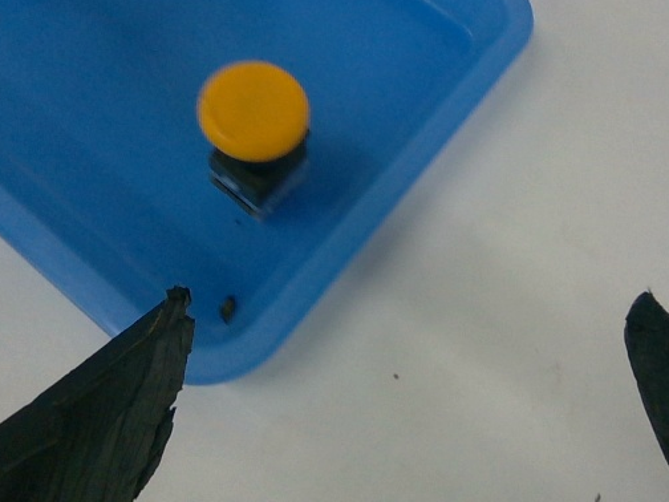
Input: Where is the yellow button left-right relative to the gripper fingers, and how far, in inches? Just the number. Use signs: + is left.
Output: +1.9
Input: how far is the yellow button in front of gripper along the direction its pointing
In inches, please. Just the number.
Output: 4.0
